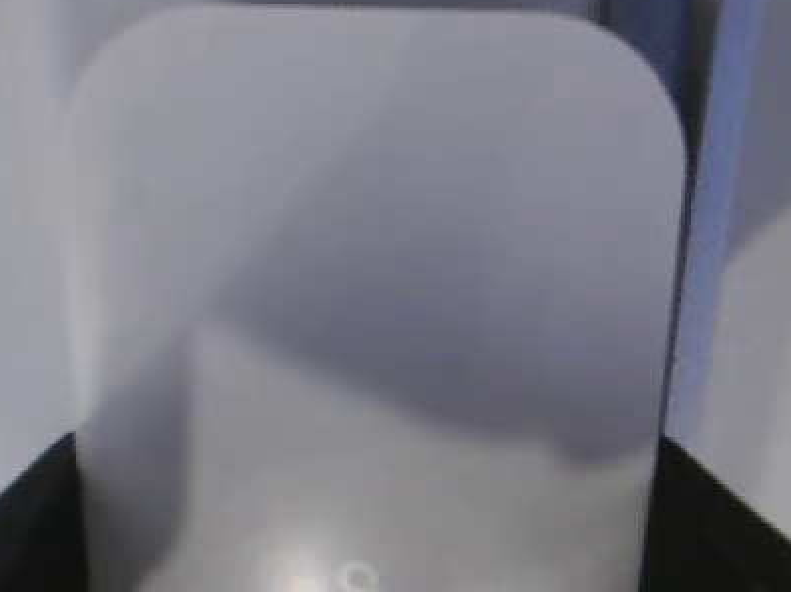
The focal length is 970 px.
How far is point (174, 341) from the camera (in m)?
0.100
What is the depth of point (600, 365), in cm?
10.0
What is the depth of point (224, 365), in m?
0.101
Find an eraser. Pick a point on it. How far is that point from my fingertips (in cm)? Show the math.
Where the fingertips would meet: pixel (358, 489), depth ~ 12.1 cm
Eraser: pixel (373, 301), depth ~ 9.9 cm
Ahead = object depth - fingertip depth = 9.9 - 12.1 = -2.2 cm
Right of the fingertips ~ 0.2 cm
Down from the fingertips ~ -2.4 cm
Straight-line distance = sqrt(ahead**2 + right**2 + down**2) = sqrt((-2.2)**2 + 0.2**2 + (-2.4)**2) = 3.3 cm
